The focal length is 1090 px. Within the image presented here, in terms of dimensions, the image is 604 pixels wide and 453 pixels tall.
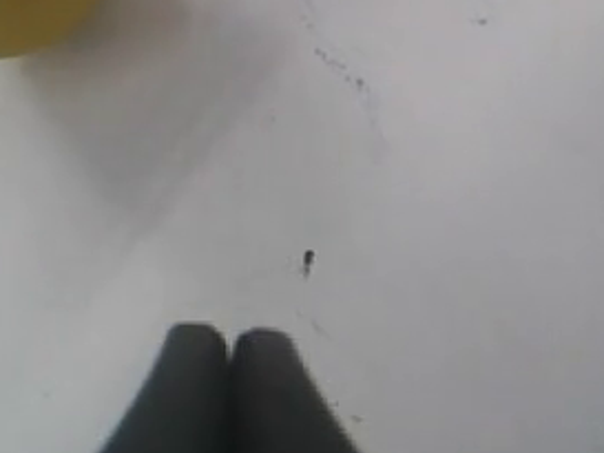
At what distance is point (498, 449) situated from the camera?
0.761 feet

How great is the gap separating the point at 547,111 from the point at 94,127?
0.110m

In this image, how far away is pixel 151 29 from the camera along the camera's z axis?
0.896ft

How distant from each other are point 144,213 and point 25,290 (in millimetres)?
35

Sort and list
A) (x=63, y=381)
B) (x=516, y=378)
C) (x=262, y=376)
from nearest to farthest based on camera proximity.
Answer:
(x=262, y=376) → (x=516, y=378) → (x=63, y=381)

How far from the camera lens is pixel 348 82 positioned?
25.7cm

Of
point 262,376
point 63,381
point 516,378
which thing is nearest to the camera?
point 262,376

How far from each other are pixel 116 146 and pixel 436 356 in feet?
0.305

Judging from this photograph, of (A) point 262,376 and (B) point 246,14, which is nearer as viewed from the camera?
(A) point 262,376

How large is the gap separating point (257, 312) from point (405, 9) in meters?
0.080

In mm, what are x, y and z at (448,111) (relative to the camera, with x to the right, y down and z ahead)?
(33, -26, 250)

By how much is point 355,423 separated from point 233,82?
0.280 feet

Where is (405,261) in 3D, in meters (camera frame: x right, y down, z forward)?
(0.023, 0.008, 0.245)

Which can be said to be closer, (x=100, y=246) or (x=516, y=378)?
(x=516, y=378)

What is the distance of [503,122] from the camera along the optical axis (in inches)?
9.72

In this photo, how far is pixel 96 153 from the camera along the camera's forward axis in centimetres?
26.9

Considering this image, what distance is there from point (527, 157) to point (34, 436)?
0.129 m

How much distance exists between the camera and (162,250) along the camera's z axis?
10.19 inches

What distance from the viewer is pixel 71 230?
0.871ft

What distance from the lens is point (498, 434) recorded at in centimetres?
23.3

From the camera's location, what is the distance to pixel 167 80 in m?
0.269

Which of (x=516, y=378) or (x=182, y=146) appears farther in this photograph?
(x=182, y=146)

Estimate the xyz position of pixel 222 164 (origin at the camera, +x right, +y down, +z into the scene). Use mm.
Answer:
(-19, -15, 260)
